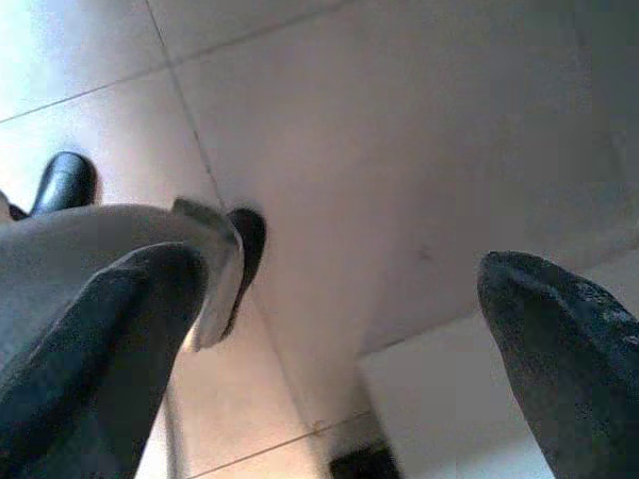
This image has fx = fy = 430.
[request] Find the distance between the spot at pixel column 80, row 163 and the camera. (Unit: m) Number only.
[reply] 0.592
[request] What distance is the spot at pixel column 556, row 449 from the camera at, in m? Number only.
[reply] 0.075
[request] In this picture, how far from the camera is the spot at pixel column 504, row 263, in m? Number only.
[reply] 0.091
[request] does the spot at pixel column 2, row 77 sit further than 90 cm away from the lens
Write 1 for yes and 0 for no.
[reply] 0
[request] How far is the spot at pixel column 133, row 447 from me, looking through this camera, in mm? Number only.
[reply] 70
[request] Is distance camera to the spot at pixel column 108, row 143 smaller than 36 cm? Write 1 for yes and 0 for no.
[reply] 0
